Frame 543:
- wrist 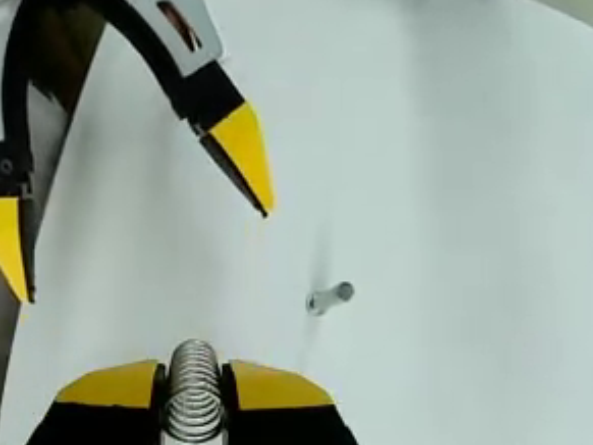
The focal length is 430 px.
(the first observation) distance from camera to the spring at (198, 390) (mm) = 105
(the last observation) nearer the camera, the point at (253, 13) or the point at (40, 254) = point at (40, 254)
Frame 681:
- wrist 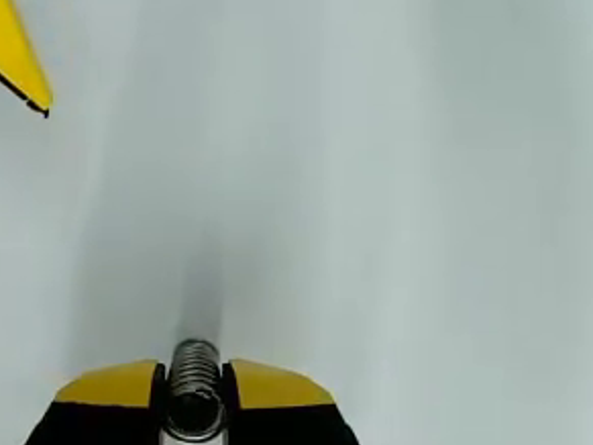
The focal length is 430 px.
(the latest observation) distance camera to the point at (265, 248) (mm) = 152
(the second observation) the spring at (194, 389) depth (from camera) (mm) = 103
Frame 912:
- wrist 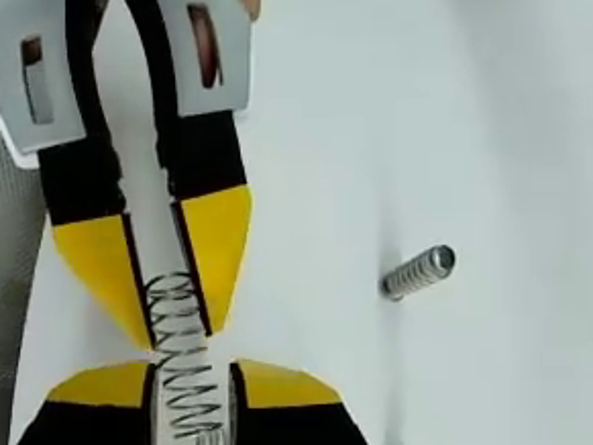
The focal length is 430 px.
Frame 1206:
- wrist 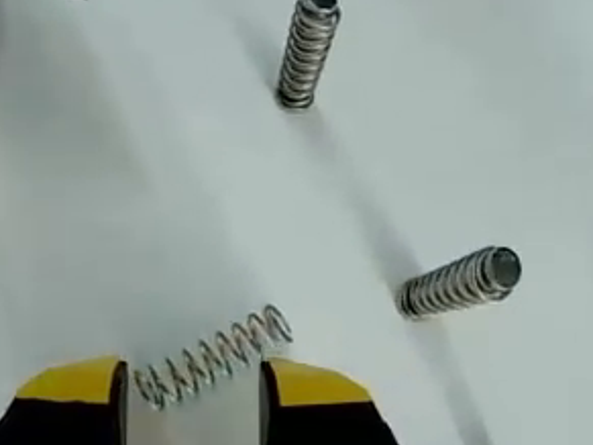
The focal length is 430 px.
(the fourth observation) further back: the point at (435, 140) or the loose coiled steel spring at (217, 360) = point at (435, 140)
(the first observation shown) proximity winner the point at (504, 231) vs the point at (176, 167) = point at (176, 167)
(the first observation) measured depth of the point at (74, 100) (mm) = 308
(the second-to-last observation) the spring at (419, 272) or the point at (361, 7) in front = spring at (419, 272)
